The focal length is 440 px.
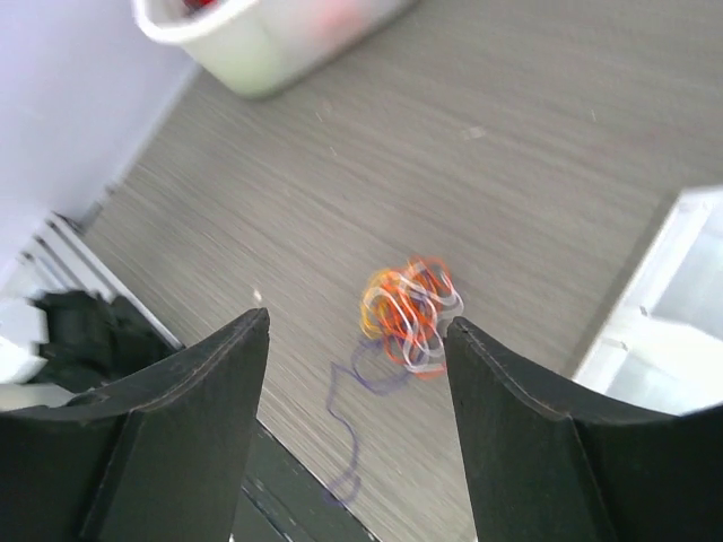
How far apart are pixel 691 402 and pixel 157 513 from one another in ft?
1.27

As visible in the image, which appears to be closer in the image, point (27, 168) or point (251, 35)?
point (251, 35)

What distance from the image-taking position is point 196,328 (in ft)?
1.70

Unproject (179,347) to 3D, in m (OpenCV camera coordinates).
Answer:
(-0.217, 0.090, 0.520)

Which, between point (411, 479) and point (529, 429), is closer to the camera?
point (529, 429)

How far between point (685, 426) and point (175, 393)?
7.6cm

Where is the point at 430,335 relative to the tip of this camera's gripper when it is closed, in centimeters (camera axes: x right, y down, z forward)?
(6.6, 4.3, 26.6)

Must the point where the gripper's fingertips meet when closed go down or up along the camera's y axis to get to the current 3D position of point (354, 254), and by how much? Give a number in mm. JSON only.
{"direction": "up", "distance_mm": 35}

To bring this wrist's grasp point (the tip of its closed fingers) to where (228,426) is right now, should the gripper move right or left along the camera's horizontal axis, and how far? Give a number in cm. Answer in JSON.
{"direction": "left", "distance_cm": 3.0}

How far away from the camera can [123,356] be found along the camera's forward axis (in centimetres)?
46.4

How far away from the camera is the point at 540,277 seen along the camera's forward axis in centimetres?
39.8

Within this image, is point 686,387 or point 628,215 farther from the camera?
point 628,215

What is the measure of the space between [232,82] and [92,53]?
0.23 m

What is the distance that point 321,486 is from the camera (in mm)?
417

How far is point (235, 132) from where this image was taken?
582 millimetres

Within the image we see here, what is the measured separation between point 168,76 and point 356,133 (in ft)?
1.24

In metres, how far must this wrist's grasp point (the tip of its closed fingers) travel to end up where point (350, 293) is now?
0.31

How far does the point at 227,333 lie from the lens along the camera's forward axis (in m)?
0.12

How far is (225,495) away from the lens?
106 mm

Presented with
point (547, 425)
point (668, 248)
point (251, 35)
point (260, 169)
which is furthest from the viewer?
point (260, 169)

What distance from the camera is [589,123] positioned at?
419mm

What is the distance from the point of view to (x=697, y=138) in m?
0.38

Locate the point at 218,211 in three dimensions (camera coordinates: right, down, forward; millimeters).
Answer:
(-182, -74, 556)

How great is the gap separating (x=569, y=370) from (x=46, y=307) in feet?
1.54

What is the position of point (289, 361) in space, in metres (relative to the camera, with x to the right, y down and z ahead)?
(-0.077, 0.096, 0.464)

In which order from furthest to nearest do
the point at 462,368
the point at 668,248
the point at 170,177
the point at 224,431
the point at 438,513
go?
the point at 170,177 > the point at 438,513 > the point at 668,248 > the point at 462,368 > the point at 224,431

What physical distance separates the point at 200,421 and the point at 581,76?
48.0cm
